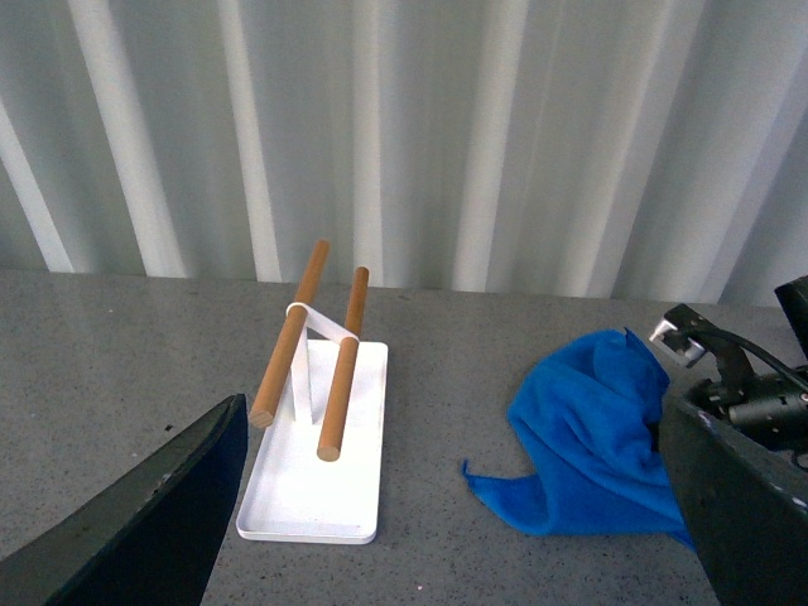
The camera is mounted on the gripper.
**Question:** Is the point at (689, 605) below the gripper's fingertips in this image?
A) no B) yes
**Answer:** B) yes

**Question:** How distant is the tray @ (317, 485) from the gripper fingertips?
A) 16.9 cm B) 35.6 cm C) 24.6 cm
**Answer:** B) 35.6 cm

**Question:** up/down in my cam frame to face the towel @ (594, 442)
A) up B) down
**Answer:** B) down

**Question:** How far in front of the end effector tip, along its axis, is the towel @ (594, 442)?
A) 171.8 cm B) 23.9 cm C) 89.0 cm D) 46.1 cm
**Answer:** B) 23.9 cm

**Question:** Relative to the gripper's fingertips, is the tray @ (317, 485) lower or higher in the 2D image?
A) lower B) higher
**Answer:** A) lower

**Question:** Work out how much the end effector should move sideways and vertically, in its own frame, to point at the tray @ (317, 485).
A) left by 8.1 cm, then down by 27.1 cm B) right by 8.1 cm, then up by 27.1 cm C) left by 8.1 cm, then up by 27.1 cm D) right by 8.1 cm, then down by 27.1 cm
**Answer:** A) left by 8.1 cm, then down by 27.1 cm

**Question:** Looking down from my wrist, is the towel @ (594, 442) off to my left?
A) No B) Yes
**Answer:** A) No

